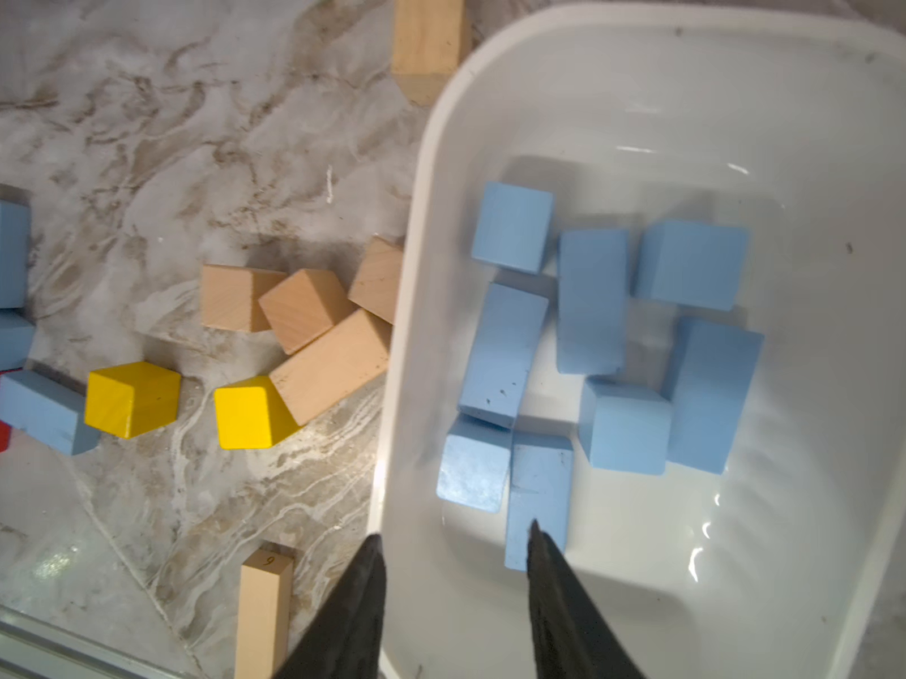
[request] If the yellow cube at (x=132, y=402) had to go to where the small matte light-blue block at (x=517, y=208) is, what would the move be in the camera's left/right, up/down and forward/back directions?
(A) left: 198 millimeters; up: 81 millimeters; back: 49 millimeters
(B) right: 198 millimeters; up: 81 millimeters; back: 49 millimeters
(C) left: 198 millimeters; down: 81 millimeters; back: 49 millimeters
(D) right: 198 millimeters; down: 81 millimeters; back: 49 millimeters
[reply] B
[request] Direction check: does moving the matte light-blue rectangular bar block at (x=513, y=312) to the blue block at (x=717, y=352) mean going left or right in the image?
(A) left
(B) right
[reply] B
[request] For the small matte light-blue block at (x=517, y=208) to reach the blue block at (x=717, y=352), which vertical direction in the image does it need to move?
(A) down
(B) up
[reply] A
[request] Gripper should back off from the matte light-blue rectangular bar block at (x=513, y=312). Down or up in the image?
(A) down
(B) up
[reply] A
